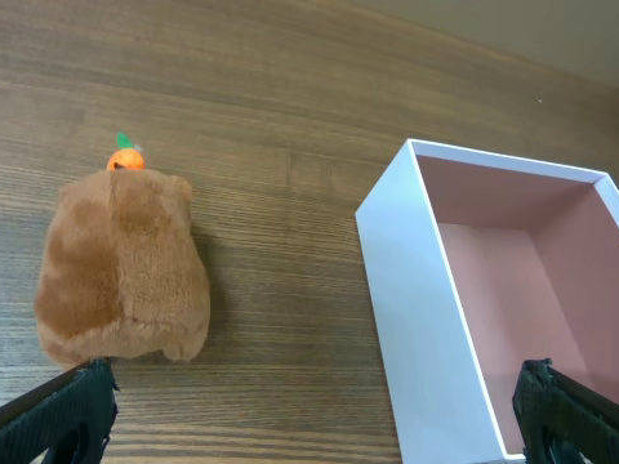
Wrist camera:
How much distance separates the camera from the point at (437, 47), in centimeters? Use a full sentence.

The point at (437, 47) is at a depth of 53.9cm.

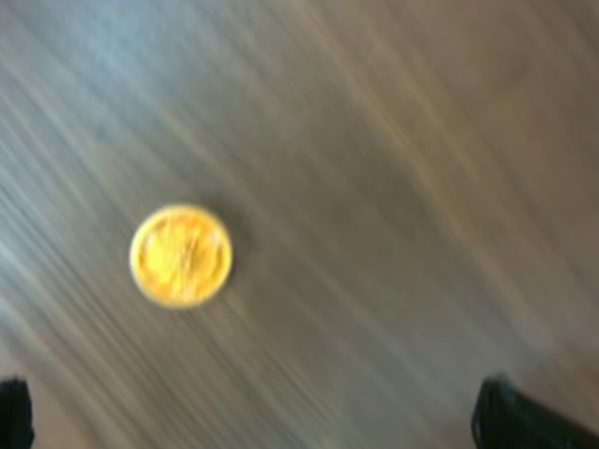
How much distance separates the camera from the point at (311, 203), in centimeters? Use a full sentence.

The point at (311, 203) is at a depth of 26.8cm.

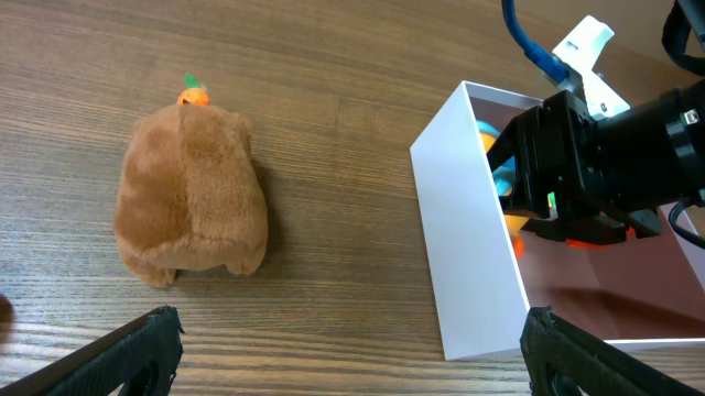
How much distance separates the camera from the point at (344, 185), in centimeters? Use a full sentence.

The point at (344, 185) is at a depth of 30.1cm.

